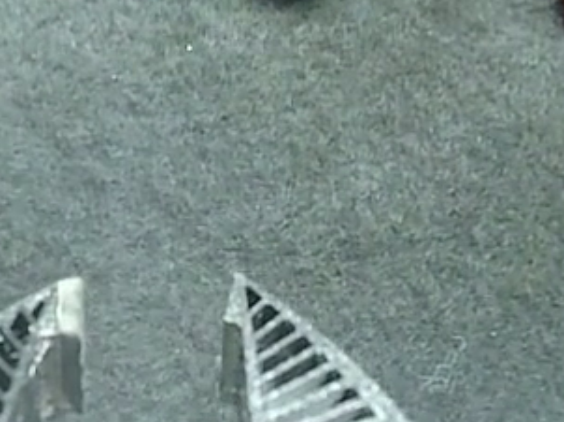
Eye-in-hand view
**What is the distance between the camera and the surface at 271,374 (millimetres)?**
106 mm

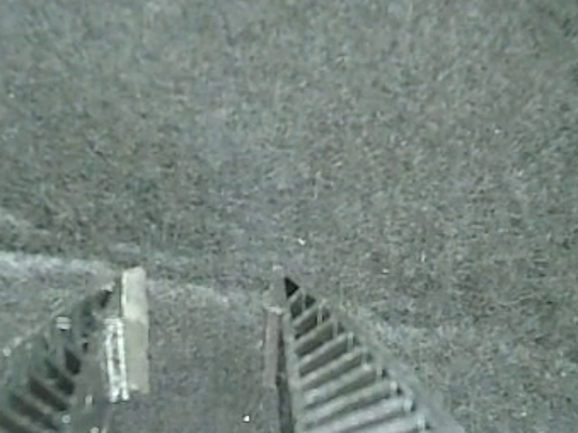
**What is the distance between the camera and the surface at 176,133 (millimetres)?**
123 mm

